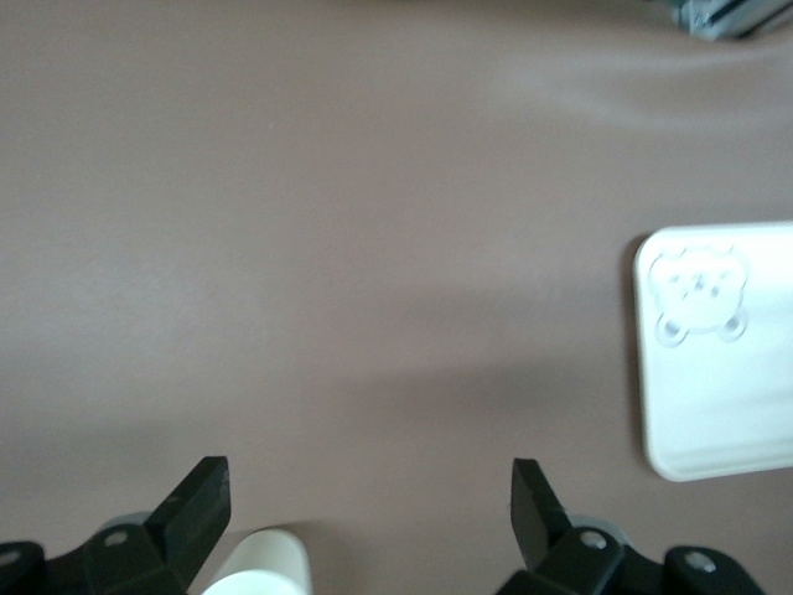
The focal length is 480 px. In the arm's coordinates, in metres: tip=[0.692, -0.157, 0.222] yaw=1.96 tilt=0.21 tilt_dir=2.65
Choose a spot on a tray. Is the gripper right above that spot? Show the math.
Tray: pixel (718, 372)
Spot straight below the gripper: (344, 393)
Error right in the image ≈ 0.342 m
Error up in the image ≈ 0.003 m
Image right, in the arm's axes = (cos(yaw), sin(yaw)) = (cos(1.96), sin(1.96)) = (-0.379, 0.925)
Image up, in the arm's axes = (-sin(yaw), cos(yaw)) = (-0.925, -0.379)
Move = error right · image right + error up · image up = 0.342 · (-0.379, 0.925) + 0.003 · (-0.925, -0.379) = (-0.132, 0.315) m
Goal = tip + move = (0.692, -0.157) + (-0.132, 0.315) = (0.560, 0.158) m
Length of the move = √((-0.132)² + 0.315²) = 0.342 m
Lined up (within 0.02 m)? 0.342 ≥ 0.02, so no
